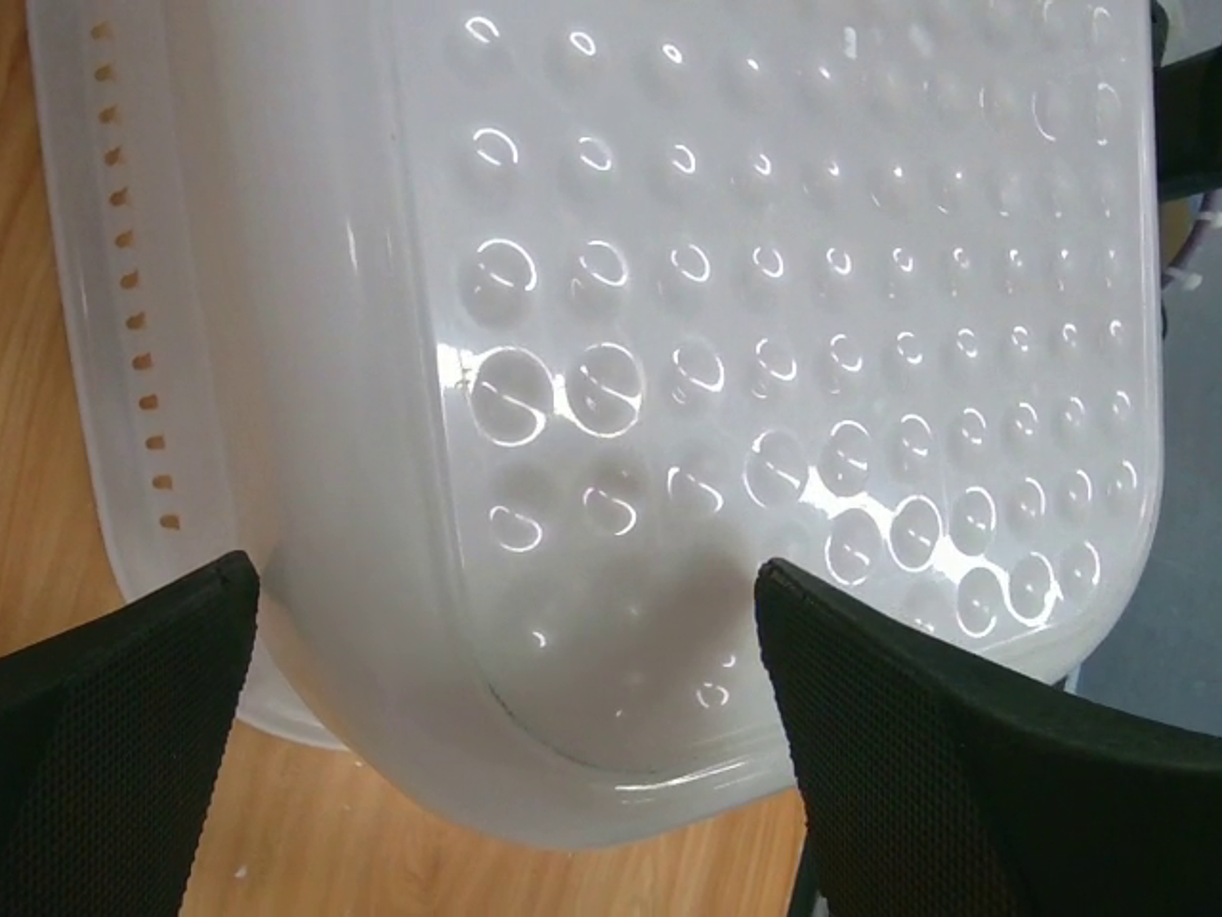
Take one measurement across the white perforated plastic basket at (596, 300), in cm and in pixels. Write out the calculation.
Physical span ~ 29.5 cm
Opposite edges: (84, 423), (1159, 423)
Span in the image = 1159 - 84 = 1075 px
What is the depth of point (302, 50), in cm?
11.5
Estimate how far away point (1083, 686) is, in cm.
43.8
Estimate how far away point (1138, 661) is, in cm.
46.0
